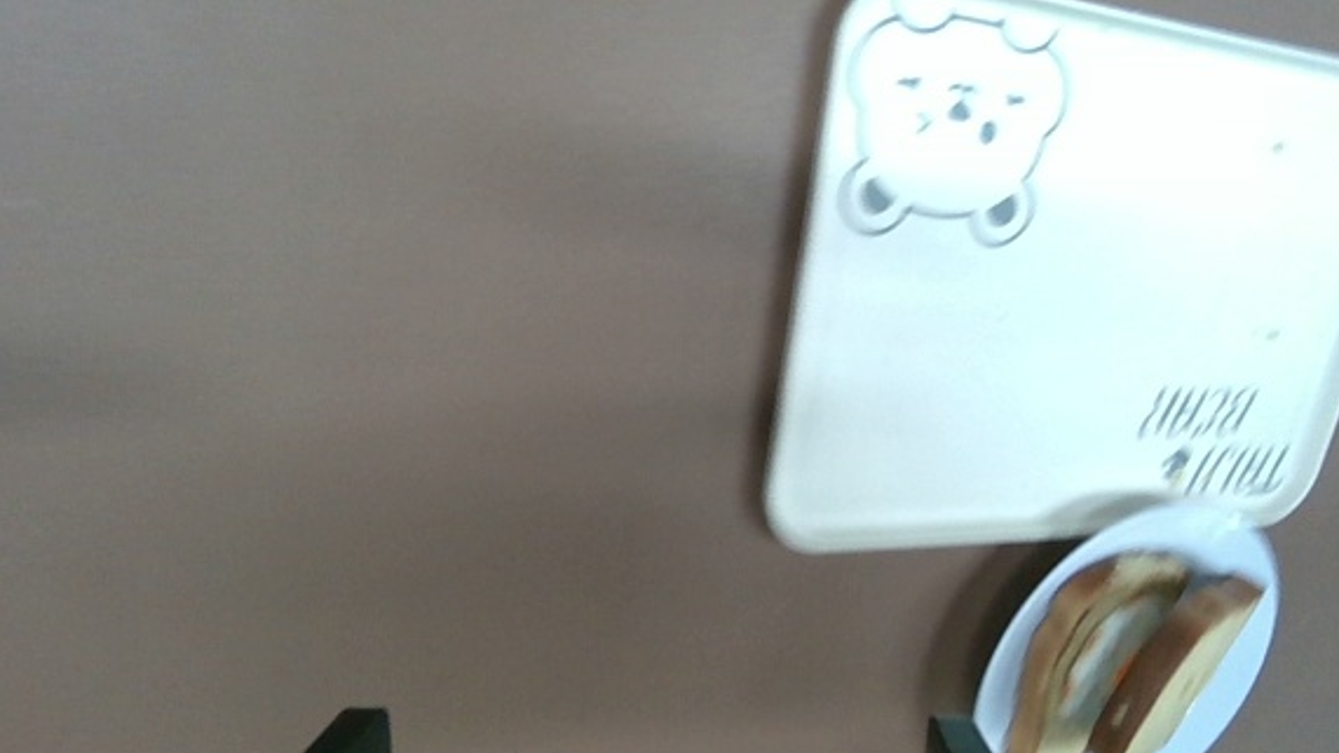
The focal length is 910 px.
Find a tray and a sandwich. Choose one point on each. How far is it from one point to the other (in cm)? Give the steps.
Tray: pixel (1086, 273), depth ≈ 46.6 cm
Sandwich: pixel (1133, 672), depth ≈ 50.6 cm
Offset across the image ≈ 22.1 cm
Depth offset = 50.6 - 46.6 = 4.0 cm
Total distance = √(offset across the image² + depth offset²) = √(22.1² + 4.0²) = 22.5 cm
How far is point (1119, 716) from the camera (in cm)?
51.4
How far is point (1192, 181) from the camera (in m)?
0.470
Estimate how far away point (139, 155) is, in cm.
31.3
